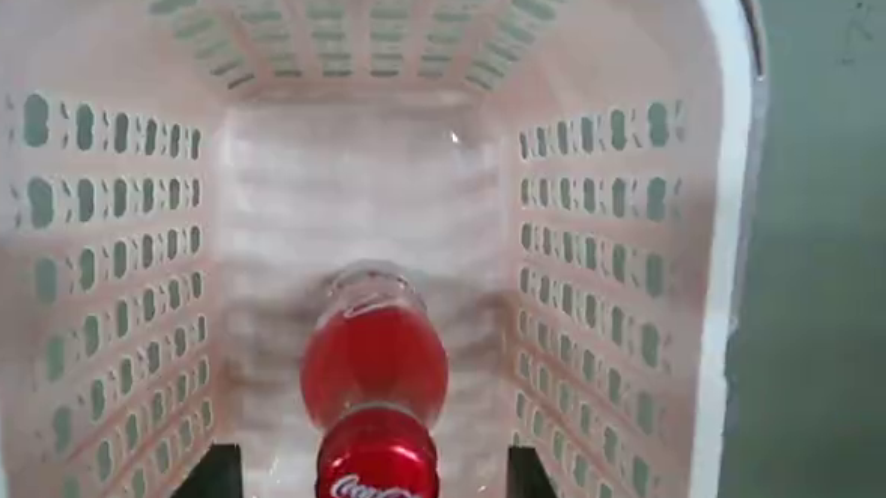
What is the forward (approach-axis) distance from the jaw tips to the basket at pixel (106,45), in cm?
approximately 2.8 centimeters
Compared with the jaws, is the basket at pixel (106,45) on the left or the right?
left
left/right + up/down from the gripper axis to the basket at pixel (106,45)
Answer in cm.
left: 8.1 centimeters, up: 11.6 centimeters
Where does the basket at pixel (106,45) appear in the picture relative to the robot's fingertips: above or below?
above
